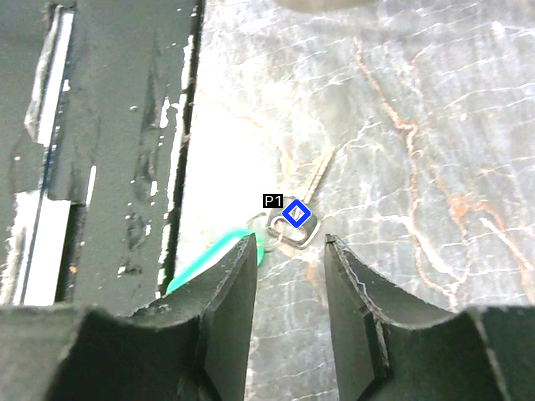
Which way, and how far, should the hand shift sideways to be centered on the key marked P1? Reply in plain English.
I need to move sideways to line up with the key marked P1, and the move is 0.1 inches to the right.
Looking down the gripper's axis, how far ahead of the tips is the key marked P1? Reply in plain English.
The axial distance from the jaws to the key marked P1 is 0.9 inches.
